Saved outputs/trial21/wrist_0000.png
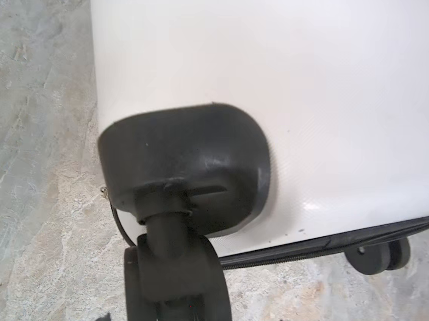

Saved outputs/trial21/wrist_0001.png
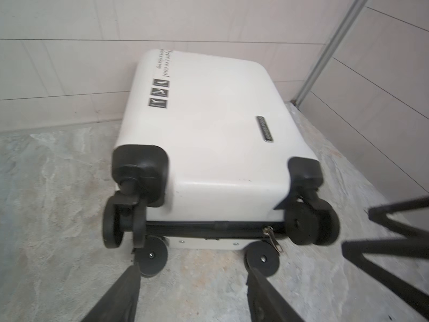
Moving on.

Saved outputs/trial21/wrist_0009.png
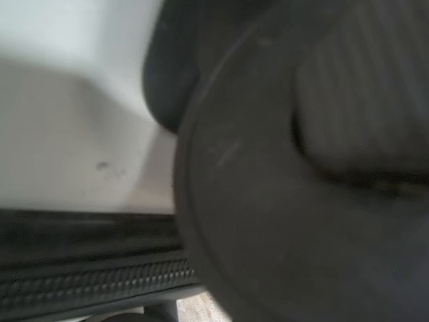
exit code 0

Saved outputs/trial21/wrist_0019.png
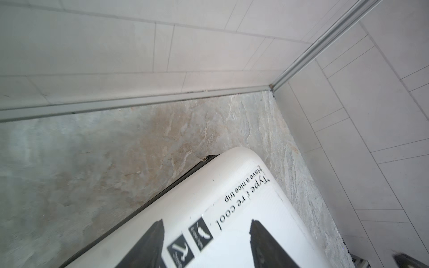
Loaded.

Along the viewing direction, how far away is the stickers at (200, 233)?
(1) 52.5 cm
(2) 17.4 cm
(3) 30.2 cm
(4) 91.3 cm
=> (2) 17.4 cm
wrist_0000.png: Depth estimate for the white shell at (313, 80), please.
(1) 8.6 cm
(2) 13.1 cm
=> (2) 13.1 cm
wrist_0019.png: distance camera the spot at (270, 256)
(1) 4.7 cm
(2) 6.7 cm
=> (2) 6.7 cm
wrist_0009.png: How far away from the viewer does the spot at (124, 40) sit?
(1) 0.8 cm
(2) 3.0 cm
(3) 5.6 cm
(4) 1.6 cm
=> (3) 5.6 cm
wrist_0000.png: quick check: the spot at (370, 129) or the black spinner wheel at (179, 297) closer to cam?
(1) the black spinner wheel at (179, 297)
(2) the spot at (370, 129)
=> (1) the black spinner wheel at (179, 297)
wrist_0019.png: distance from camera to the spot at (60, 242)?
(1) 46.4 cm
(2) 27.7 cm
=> (2) 27.7 cm
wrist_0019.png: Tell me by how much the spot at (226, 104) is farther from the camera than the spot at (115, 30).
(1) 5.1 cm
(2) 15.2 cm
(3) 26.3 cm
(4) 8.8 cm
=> (3) 26.3 cm
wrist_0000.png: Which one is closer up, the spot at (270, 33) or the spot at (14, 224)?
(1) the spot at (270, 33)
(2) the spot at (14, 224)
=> (1) the spot at (270, 33)
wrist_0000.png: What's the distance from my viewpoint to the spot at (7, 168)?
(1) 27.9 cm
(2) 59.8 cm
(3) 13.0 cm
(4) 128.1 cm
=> (1) 27.9 cm
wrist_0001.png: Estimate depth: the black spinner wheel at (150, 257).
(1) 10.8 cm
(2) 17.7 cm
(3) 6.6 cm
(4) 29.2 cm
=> (4) 29.2 cm
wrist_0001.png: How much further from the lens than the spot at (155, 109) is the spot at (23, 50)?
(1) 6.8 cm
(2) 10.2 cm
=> (2) 10.2 cm
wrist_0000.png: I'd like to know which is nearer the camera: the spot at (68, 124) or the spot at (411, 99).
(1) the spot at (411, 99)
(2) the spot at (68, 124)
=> (1) the spot at (411, 99)
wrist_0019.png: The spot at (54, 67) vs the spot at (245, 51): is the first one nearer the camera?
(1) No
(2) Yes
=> (2) Yes
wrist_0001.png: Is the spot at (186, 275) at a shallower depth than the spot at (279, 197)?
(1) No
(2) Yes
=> (1) No
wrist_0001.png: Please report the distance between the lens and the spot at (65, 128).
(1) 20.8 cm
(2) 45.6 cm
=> (2) 45.6 cm
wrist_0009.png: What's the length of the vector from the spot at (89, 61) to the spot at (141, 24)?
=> 1.3 cm.
